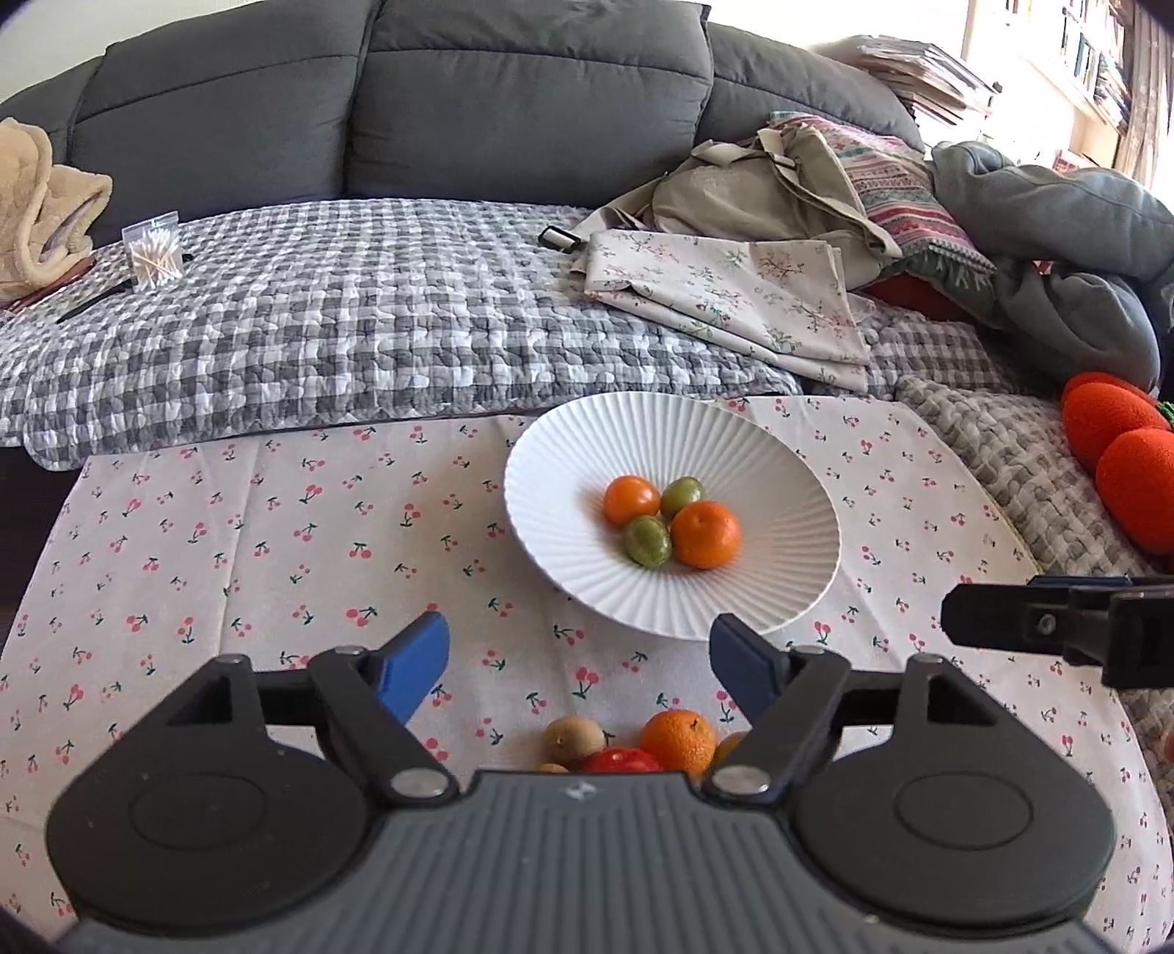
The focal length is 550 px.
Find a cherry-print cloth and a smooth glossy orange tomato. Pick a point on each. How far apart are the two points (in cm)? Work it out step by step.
Cherry-print cloth: at (221, 529), depth ≈ 31.5 cm
Smooth glossy orange tomato: at (632, 500), depth ≈ 34.2 cm
Offset in the image plane ≈ 27.8 cm
Depth offset = 34.2 - 31.5 = 2.7 cm
Distance = √(offset in the image plane² + depth offset²) = √(27.8² + 2.7²) = 27.9 cm
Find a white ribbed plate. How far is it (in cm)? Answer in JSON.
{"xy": [778, 470], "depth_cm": 37.6}
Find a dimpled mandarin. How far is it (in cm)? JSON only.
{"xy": [706, 534], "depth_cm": 31.8}
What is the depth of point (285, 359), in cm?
38.5
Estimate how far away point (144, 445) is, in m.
0.352
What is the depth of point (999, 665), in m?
0.296
